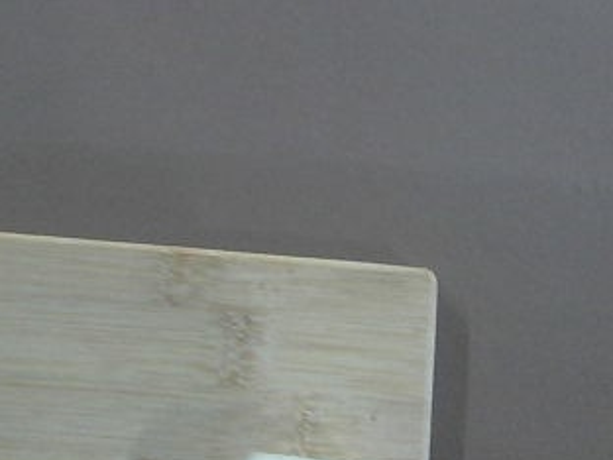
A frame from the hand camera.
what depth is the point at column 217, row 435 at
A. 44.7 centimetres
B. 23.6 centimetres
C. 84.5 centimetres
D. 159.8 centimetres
B.
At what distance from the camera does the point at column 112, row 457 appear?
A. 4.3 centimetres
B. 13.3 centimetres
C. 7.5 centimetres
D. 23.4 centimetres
D.
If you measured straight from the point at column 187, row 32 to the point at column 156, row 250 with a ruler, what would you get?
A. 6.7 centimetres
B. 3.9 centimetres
A.
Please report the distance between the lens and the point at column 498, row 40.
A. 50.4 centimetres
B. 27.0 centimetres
B.
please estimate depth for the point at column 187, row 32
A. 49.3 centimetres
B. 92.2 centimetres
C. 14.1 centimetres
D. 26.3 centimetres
D.
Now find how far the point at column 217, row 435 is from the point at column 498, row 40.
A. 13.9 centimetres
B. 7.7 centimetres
A.
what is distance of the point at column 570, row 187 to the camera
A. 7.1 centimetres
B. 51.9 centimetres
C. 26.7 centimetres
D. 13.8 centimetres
C.
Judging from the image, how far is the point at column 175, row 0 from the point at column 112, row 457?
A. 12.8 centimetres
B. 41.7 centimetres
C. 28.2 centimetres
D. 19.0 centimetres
A.
